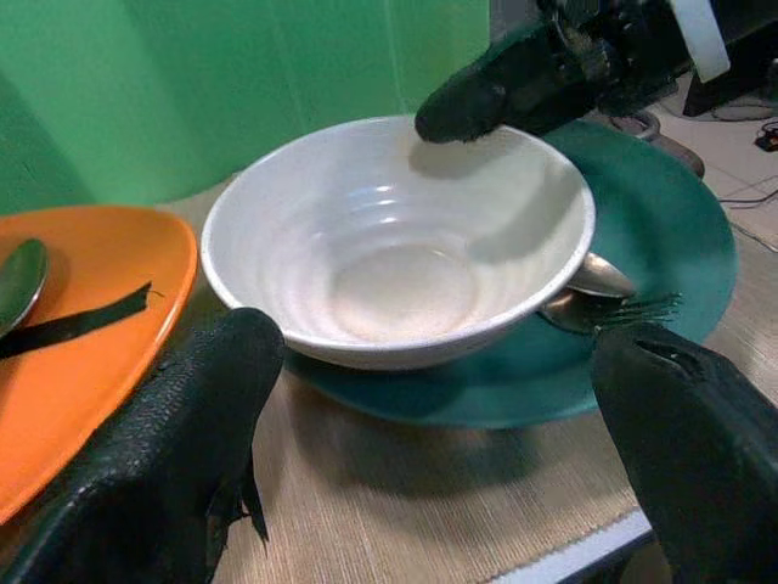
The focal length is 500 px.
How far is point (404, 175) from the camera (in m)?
0.253
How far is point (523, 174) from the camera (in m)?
0.222
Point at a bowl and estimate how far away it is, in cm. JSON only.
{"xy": [393, 250], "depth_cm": 25.4}
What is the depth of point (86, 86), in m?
0.307
